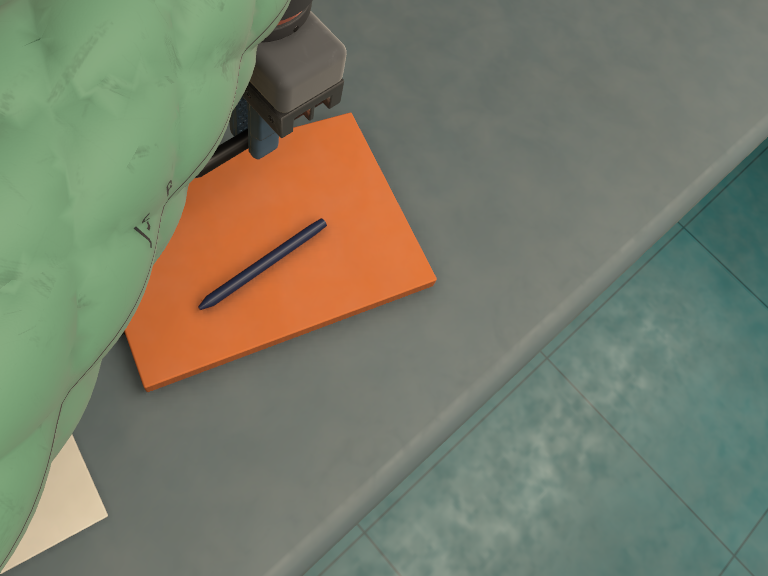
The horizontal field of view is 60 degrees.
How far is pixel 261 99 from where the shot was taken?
14.80 inches

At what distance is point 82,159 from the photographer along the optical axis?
0.18 meters

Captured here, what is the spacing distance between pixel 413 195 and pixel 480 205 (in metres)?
0.08

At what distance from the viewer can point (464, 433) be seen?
139.0cm

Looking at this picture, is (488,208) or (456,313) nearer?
(456,313)

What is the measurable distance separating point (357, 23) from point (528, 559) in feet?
3.40

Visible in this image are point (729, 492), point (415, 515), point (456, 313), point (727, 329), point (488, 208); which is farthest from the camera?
point (727, 329)

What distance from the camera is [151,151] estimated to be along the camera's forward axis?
0.633ft

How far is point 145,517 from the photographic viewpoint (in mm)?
567

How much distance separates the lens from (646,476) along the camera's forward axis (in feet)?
4.67

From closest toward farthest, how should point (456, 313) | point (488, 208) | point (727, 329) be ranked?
point (456, 313)
point (488, 208)
point (727, 329)

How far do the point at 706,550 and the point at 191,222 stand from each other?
1276 millimetres

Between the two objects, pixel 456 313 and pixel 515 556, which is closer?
pixel 456 313

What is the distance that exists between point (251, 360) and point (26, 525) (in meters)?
0.46

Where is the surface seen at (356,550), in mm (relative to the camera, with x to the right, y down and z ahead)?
(-52, 496, 1263)

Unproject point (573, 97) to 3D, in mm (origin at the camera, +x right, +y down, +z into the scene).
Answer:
(239, -240, 842)

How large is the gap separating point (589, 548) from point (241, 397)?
998mm

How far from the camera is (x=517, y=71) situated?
0.84m

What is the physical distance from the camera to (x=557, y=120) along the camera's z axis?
2.697 ft

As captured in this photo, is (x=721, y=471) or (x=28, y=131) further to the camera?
(x=721, y=471)

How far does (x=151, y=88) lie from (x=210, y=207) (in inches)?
19.14

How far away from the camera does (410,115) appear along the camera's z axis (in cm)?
78.5

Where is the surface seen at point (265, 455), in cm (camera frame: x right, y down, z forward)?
(-10.7, 15.1, 60.4)
